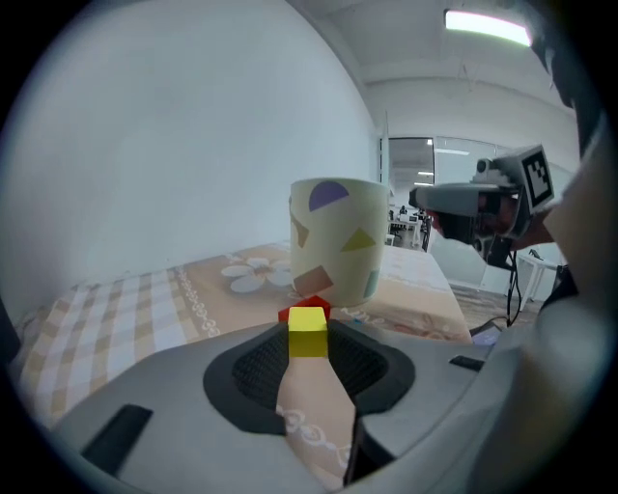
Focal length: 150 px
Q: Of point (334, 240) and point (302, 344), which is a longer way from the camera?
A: point (334, 240)
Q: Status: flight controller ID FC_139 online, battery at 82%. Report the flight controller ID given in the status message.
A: The flight controller ID is FC_139.
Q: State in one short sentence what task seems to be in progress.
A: A gripper is holding a small block near a cup, perhaps to place it.
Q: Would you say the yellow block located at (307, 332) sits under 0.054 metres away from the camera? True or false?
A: false
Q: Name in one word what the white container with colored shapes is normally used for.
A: Drinking
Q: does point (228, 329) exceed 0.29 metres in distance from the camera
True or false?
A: false
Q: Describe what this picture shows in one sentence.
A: A wrist-mounted fisheye view shows gripper fingers holding a yellow block in front of a red object and a white cup with colored shapes, on a patterned tablecloth, with another gripper-like device at the right.
